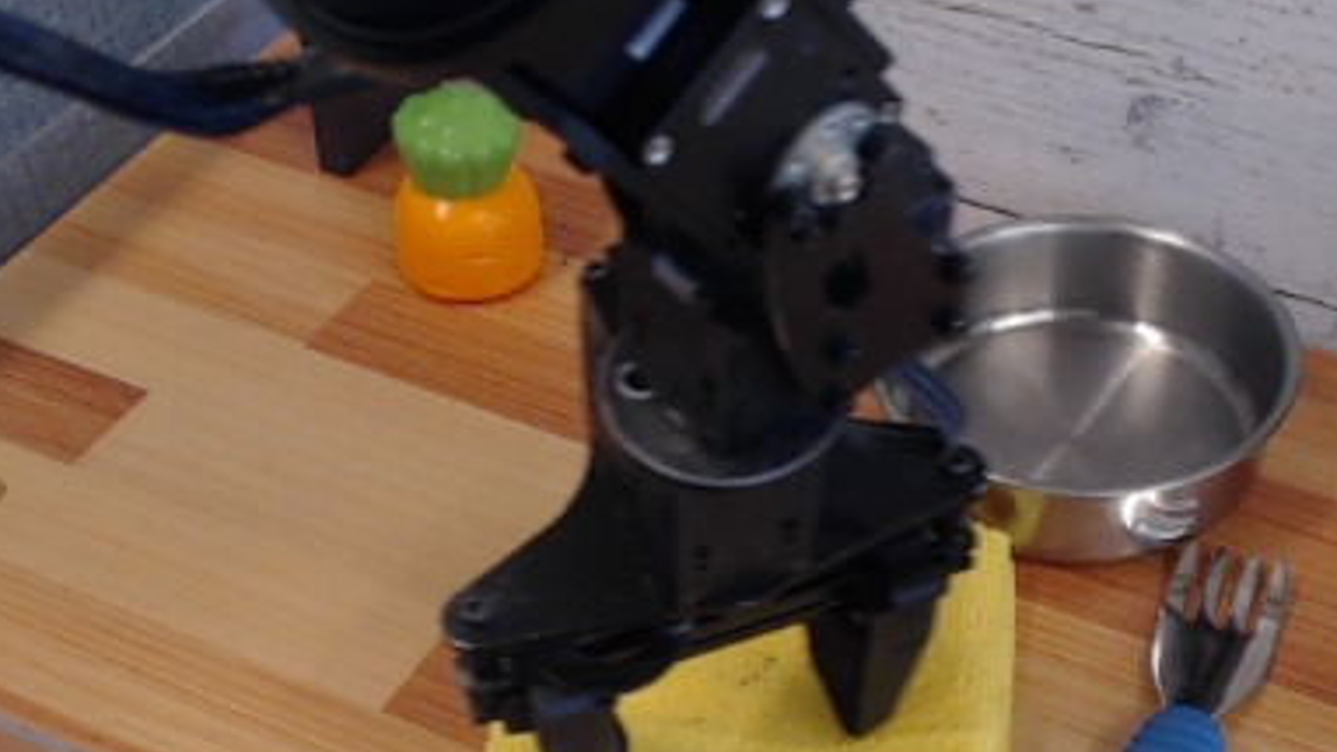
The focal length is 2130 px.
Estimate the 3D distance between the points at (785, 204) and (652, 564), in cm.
10.9
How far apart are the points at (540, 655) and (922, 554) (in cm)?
7.4
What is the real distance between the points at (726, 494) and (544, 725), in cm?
6.2
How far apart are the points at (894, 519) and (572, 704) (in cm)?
6.7
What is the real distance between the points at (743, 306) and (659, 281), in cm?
1.7
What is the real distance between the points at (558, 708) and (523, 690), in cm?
1.1
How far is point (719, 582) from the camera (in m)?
0.372
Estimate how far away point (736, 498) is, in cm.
35.4
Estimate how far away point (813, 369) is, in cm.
31.7
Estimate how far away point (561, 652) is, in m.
0.380
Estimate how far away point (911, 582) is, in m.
0.396
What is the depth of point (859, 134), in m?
0.288
